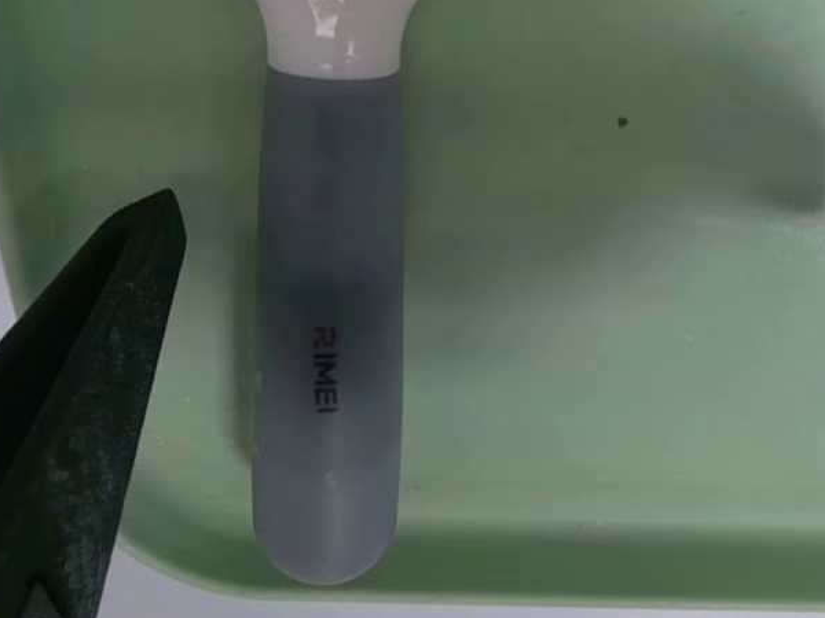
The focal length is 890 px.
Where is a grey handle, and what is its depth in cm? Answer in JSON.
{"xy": [329, 142], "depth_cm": 11.5}
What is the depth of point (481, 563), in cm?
16.5
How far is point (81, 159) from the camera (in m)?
0.132
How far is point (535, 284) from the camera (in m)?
0.142
